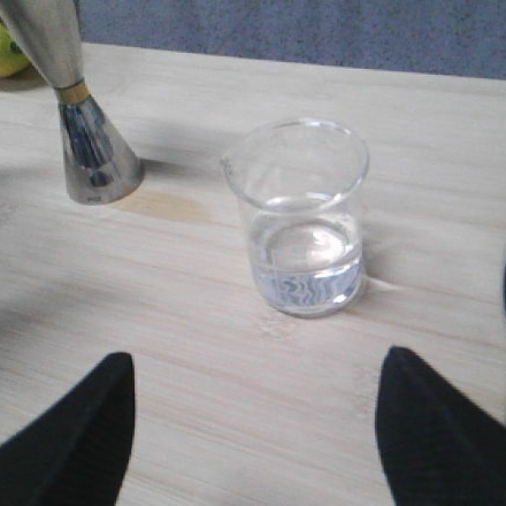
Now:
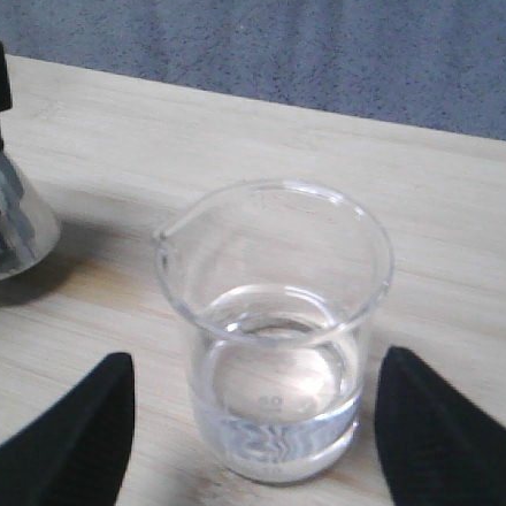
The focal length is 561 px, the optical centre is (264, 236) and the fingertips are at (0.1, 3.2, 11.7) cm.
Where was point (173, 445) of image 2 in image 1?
[241, 300]
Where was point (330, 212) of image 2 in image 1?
[332, 136]
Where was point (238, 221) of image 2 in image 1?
[273, 151]
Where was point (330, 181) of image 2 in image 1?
[344, 121]
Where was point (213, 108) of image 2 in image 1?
[249, 72]
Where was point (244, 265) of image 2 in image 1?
[279, 178]
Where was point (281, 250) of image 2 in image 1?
[302, 165]
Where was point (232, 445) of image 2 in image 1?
[280, 292]
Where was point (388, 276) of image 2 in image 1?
[365, 169]
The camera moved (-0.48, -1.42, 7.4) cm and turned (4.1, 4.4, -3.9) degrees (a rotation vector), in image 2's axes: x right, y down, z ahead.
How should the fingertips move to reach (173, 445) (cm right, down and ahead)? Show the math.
Match in image 1: (241, 300)
Lens distortion: small
Without the rotation = (241, 300) rotated by (-4.1, -4.4, 3.9) degrees = (191, 338)
Disparity in y = 338 - 445 = -107 px
Pixels from centre = 338 - 236 = 102 px
Depth = (focal length · move down - pixels from centre · move ahead) / disparity = (561 · (-1.42) - 102 · 7.4) / (-107) = (-796.62 - 754.8) / (-107) = -1551.42 / (-107) = 14.5 cm
Right of the camera = (x - centre x) · depth / focal length = (173 - 264) · 14.5 / 561 = -2.4 cm
Down from the camera = (y - centre y) · depth / focal length = (445 - 236) · 14.5 / 561 = 5.4 cm
From the fingertips = (right, down, depth) - fingertips = (-2.4, 5.4, 14.5) - (0.1, 3.2, 11.7) = (-2.5, 2.2, 2.8) cm
Between the fingers? no
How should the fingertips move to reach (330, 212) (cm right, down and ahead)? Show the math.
Match in image 1: (332, 136)
Lens distortion: small
Without the rotation = (332, 136) rotated by (-4.1, -4.4, 3.9) degrees = (293, 181)
Disparity in x = 293 - 330 = -37 px
Pixels from centre = 293 - 264 = 29 px
Depth = (focal length · move right - pixels from centre · move ahead) / disparity = (561 · (-0.48) - 29 · 7.4) / (-37) = (-269.28 - 214.6) / (-37) = -483.88 / (-37) = 13.1 cm
Right of the camera = (x - centre x) · depth / focal length = (330 - 264) · 13.1 / 561 = 1.5 cm
Down from the camera = (y - centre y) · depth / focal length = (212 - 236) · 13.1 / 561 = -0.6 cm
From the fingertips = (right, down, depth) - fingertips = (1.5, -0.6, 13.1) - (0.1, 3.2, 11.7) = (1.4, -3.8, 1.4) cm
Between the fingers? no
